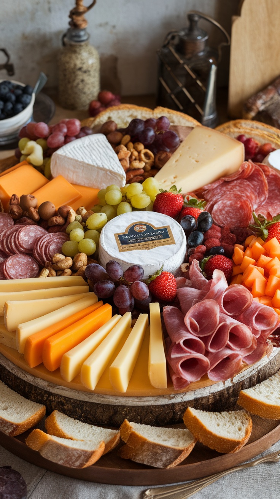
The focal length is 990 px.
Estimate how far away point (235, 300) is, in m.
1.148
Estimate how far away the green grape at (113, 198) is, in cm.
129.8
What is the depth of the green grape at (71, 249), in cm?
125.0
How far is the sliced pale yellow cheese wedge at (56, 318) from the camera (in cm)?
113.6
